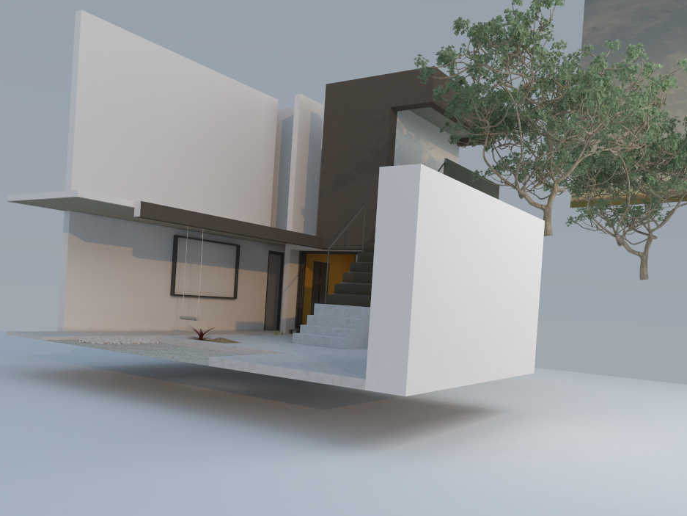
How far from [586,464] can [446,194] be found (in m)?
3.25

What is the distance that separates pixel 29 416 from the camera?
732cm

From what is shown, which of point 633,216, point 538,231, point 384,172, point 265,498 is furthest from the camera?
point 633,216

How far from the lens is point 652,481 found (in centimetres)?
624

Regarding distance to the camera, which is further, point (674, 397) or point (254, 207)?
point (254, 207)

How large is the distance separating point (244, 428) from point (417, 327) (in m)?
2.44

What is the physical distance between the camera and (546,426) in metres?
8.97

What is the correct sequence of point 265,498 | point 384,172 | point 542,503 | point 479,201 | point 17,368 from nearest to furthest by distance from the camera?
point 265,498
point 542,503
point 384,172
point 479,201
point 17,368

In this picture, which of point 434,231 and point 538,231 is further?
point 538,231

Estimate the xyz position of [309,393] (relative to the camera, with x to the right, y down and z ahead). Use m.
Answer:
(-0.56, 2.25, 10.64)

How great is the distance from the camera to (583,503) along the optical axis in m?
5.34

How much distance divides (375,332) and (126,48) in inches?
352

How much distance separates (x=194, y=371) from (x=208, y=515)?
8.32 m

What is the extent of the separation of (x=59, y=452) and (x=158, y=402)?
2974mm

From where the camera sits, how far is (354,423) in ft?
26.9

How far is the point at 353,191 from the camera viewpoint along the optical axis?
14.5 metres

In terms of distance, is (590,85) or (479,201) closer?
(479,201)

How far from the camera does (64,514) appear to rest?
4.25m

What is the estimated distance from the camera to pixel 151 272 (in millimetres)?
13279

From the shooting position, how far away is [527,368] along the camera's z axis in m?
9.70

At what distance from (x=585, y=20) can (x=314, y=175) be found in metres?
14.0

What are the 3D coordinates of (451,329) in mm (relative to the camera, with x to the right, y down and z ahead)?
(1232, 813, 7377)

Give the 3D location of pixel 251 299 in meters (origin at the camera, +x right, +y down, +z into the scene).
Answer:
(-2.25, 1.01, 15.84)
